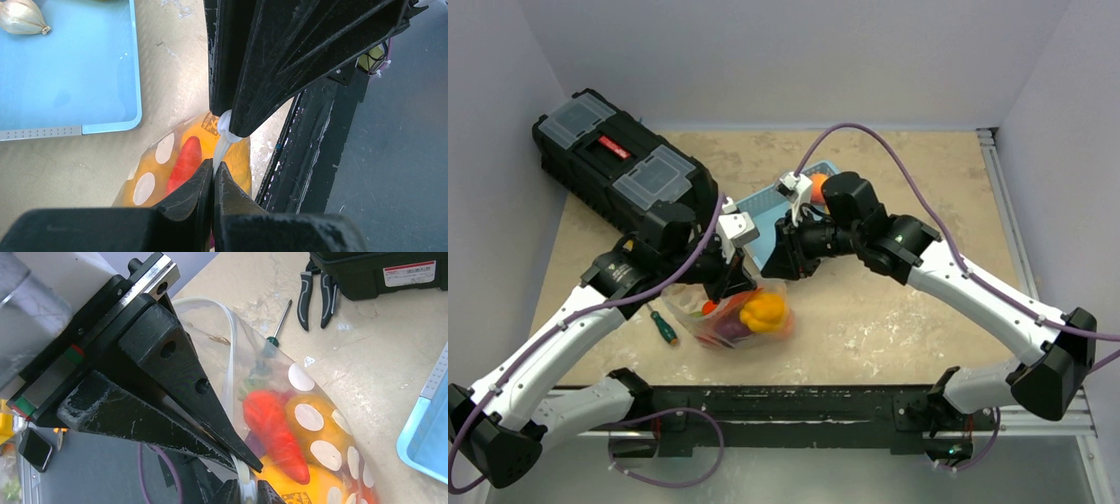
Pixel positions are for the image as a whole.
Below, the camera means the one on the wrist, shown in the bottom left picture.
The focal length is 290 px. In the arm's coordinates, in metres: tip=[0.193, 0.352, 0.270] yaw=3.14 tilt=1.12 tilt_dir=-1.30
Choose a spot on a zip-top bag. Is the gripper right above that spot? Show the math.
Zip-top bag: at (327, 453)
Going straight down, the gripper lands at: (256, 486)
Error right in the picture ≈ 0.017 m
Error up in the picture ≈ 0.030 m
Picture right, in the arm's axes = (cos(yaw), sin(yaw)) = (cos(3.14), sin(3.14)) = (-1.000, 0.002)
Picture up, in the arm's axes = (-sin(yaw), cos(yaw)) = (-0.002, -1.000)
Move = error right × picture right + error up × picture up = 0.017 × (-1.000, 0.002) + 0.030 × (-0.002, -1.000) = (-0.017, -0.030) m
Goal = tip + move = (0.193, 0.352) + (-0.017, -0.030) = (0.176, 0.322) m
Length of the move = √((-0.017)² + (-0.030)²) = 0.034 m
Lined up (within 0.02 m)? 0.034 ≥ 0.02, so no
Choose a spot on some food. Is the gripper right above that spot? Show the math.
Food: at (274, 427)
Going straight down, the gripper lands at: (256, 486)
Error right in the picture ≈ -0.011 m, ignoring height (the point only appears right of the landing spot because of the viewpoint)
Error up in the picture ≈ 0.047 m
Picture right, in the arm's axes = (cos(yaw), sin(yaw)) = (cos(3.14), sin(3.14)) = (-1.000, 0.002)
Picture up, in the arm's axes = (-sin(yaw), cos(yaw)) = (-0.002, -1.000)
Move = error right × picture right + error up × picture up = -0.011 × (-1.000, 0.002) + 0.047 × (-0.002, -1.000) = (0.011, -0.047) m
Goal = tip + move = (0.193, 0.352) + (0.011, -0.047) = (0.204, 0.305) m
Length of the move = √(0.011² + (-0.047)²) = 0.048 m
Lined up (within 0.02 m)? 0.048 ≥ 0.02, so no
